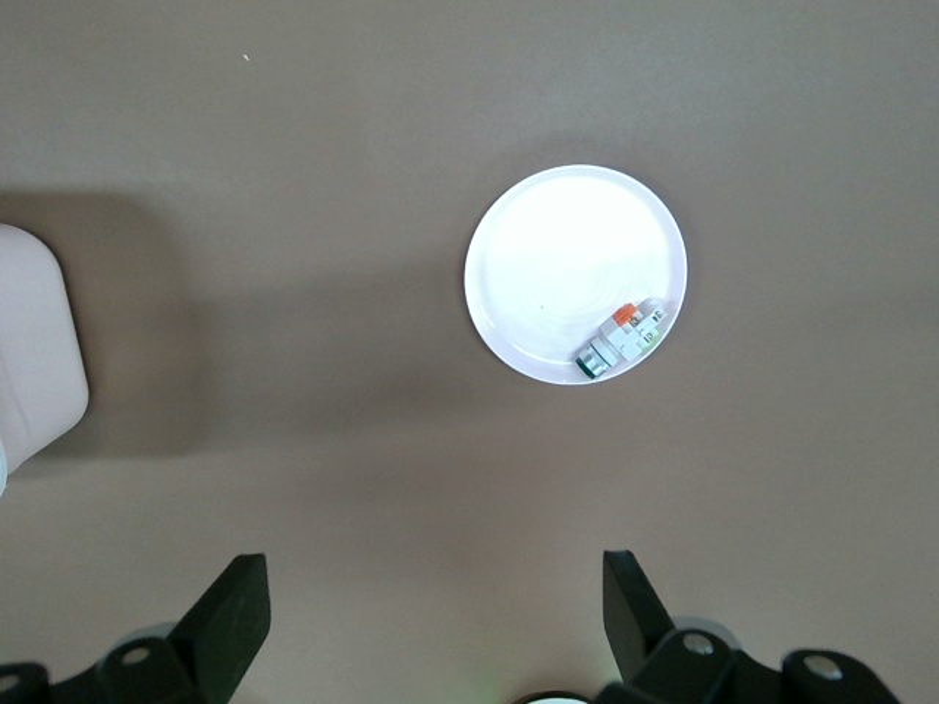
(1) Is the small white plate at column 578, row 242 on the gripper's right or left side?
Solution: Right
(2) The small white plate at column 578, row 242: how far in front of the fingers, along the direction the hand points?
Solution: 327 millimeters
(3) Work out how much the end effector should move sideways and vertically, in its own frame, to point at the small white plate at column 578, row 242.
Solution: Right 102 millimeters, up 116 millimeters
